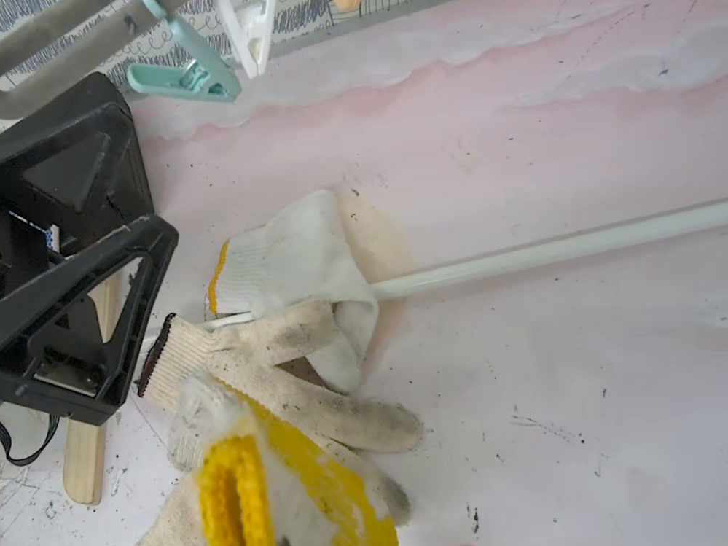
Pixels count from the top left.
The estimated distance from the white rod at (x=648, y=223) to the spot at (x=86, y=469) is 17.1 inches.
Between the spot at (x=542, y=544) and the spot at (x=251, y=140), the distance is 15.2 inches.
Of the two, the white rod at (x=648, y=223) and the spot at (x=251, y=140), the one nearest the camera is the white rod at (x=648, y=223).
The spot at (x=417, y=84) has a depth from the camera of 18.6 inches.
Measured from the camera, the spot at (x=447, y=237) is 15.6 inches away.
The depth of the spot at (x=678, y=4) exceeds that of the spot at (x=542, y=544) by 5.9 inches.
